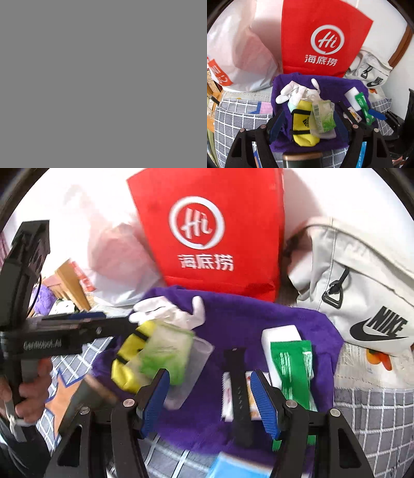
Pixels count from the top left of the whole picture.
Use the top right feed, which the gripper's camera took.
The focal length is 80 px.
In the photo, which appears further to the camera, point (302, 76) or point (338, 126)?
point (302, 76)

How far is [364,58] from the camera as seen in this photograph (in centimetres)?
23.0

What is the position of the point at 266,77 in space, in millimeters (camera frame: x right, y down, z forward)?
(-124, -35, 207)

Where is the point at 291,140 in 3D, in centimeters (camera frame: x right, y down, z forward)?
(-4.2, 11.9, 15.4)

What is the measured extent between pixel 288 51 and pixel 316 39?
8.0 centimetres

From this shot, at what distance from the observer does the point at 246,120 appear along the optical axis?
16.3 centimetres

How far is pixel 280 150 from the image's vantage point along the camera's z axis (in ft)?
0.40

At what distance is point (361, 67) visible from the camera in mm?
269

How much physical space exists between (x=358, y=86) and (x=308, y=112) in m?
0.24

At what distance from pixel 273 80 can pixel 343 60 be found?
23.0cm

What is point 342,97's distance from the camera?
0.876ft

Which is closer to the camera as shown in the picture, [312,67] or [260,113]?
[260,113]

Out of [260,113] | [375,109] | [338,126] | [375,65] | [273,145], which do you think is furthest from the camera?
[375,109]

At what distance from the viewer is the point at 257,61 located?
15.0 cm

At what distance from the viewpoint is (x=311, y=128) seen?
0.520 ft

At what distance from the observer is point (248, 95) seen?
0.20m

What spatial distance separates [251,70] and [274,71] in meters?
0.09
